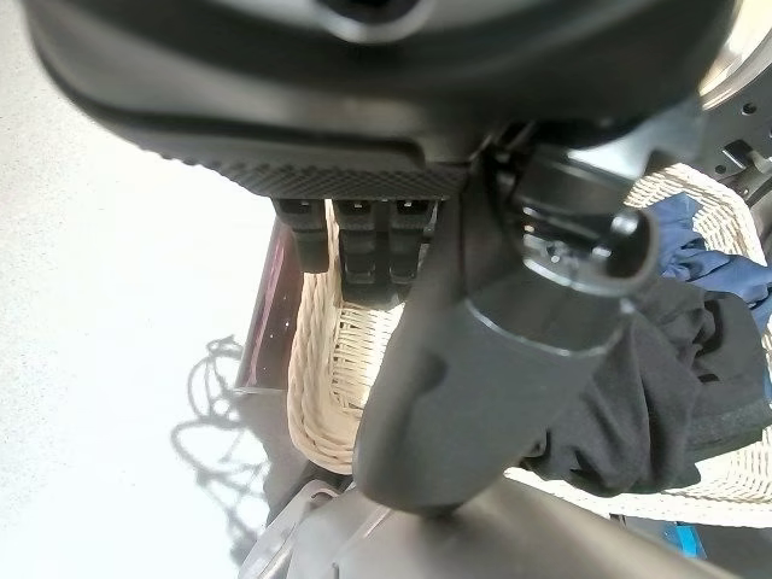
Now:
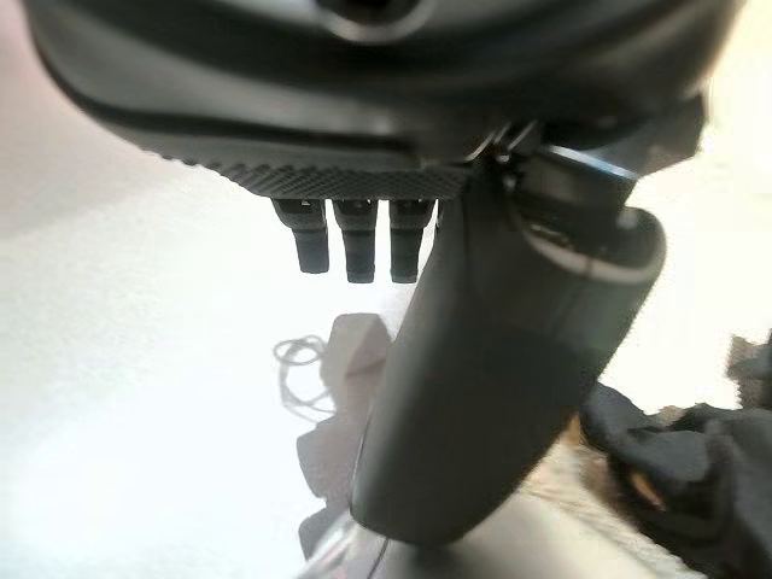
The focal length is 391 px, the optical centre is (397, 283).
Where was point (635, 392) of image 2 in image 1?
hidden
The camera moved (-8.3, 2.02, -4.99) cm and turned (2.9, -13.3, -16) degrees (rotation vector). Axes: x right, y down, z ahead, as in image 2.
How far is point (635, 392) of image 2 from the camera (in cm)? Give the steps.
In image 1: hidden, so can't triangulate
Depth by eye: about 35.8 cm
